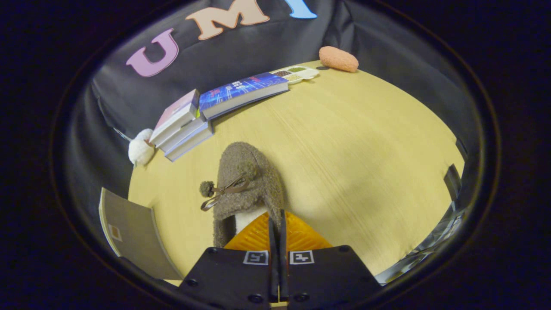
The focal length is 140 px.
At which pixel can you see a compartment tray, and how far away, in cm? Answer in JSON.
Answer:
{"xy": [297, 74], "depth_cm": 39.6}

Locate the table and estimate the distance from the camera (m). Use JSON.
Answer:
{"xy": [366, 163], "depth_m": 0.177}

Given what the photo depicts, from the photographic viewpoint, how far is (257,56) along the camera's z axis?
48.4 cm

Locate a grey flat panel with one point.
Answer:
[129,232]

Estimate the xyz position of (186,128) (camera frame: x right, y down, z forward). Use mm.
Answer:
(-231, -90, 289)

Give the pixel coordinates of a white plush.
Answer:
(141, 148)

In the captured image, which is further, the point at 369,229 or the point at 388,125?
the point at 388,125

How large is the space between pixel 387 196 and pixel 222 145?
1.028 feet

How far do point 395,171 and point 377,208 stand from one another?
2.79 inches

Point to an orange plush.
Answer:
[338,59]

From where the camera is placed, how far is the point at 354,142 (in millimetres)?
203

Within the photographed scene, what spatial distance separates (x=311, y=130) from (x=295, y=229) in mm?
190

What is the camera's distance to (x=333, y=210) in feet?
0.508

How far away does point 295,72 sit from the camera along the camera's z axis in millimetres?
414

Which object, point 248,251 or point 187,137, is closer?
point 248,251

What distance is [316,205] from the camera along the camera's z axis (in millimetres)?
164

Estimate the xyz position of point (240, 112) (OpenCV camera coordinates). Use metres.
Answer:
(-0.103, -0.147, 0.344)

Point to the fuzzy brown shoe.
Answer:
(247, 185)

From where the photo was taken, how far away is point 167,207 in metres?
0.224

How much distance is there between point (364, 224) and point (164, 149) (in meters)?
0.455

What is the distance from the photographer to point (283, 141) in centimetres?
24.1

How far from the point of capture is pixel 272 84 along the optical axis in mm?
324

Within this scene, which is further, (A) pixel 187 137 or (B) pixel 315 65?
(B) pixel 315 65
